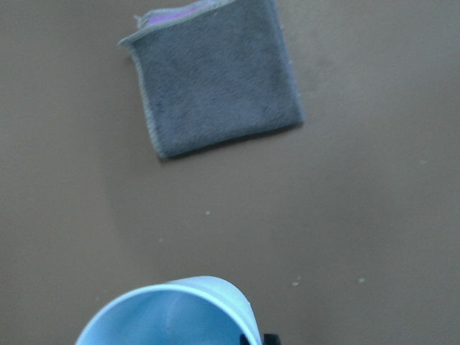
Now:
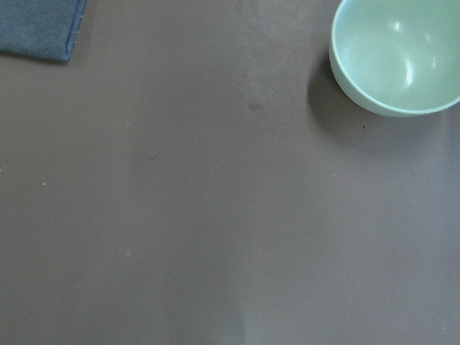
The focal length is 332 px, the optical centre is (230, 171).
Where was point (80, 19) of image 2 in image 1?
[292, 64]
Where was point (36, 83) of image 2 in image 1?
[279, 161]
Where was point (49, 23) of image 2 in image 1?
[265, 85]
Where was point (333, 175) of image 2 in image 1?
out of view
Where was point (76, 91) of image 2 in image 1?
[333, 150]
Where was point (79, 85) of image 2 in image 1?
[333, 142]
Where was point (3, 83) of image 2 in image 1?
[242, 178]
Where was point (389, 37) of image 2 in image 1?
out of view
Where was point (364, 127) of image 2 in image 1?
out of view
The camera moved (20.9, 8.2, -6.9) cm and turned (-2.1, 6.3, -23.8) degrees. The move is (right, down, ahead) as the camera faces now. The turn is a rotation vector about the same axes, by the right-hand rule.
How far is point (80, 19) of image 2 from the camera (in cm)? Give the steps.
Same point in image 1: (292, 64)
Lens distortion: small
Corrected for the turn = (292, 64) rotated by (2.1, -6.3, 23.8) degrees = (296, 80)
Shift in x = 296 − 80 = 216 px
Pixels from centre = 296 − 230 = 66 px
Depth = (focal length × move right − pixels from centre × move ahead) ÷ shift = (332 × 20.9 − 66 × (-6.9)) ÷ 216 = (6938.8 − (-455.4)) ÷ 216 = 7394.2 ÷ 216 = 34.2 cm
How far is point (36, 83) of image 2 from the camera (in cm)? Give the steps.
Same point in image 1: (279, 161)
Lens distortion: small
Corrected for the turn = (279, 161) rotated by (2.1, -6.3, 23.8) degrees = (246, 162)
Shift in x = 246 − 36 = 210 px
Pixels from centre = 246 − 230 = 16 px
Depth = (focal length × move right − pixels from centre × move ahead) ÷ shift = (332 × 20.9 − 16 × (-6.9)) ÷ 210 = (6938.8 − (-110.4)) ÷ 210 = 7049.2 ÷ 210 = 33.6 cm
